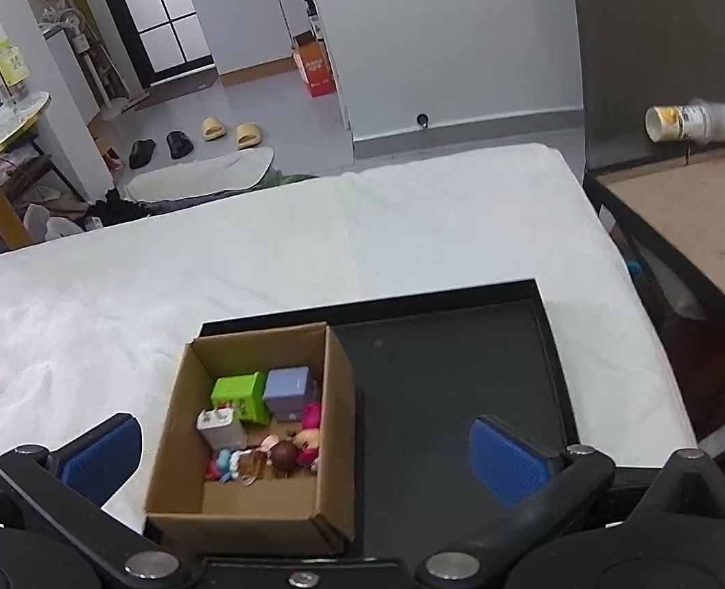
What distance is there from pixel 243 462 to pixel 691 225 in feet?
2.180

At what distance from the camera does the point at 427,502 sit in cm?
42.3

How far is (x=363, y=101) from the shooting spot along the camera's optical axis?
1697 mm

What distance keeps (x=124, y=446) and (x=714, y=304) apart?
0.606 m

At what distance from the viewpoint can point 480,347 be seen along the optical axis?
1.753 ft

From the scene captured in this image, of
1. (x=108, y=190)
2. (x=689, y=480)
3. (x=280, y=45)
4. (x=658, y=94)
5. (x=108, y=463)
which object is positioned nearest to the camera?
(x=689, y=480)

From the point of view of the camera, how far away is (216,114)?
2.421 metres

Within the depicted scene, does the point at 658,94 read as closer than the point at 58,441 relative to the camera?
No

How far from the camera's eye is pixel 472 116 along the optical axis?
171.3 cm

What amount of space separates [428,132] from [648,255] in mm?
1237

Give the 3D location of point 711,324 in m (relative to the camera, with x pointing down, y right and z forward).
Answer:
(0.035, 0.420, 0.508)

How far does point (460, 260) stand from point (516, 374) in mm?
191

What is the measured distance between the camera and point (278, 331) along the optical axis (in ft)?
1.562

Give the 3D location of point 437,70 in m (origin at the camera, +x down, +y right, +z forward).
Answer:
(-0.753, 0.267, 1.606)

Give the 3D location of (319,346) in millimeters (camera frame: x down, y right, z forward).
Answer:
(49, -41, 484)

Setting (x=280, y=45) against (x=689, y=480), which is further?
(x=280, y=45)

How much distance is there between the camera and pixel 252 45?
2565 mm

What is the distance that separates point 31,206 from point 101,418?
1.125 metres

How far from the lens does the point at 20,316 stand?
29.96 inches

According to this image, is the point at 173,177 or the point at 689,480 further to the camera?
the point at 173,177

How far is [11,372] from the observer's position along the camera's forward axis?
657 millimetres

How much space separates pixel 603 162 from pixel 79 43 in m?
3.111

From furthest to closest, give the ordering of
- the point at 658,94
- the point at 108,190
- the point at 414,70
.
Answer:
the point at 108,190, the point at 414,70, the point at 658,94
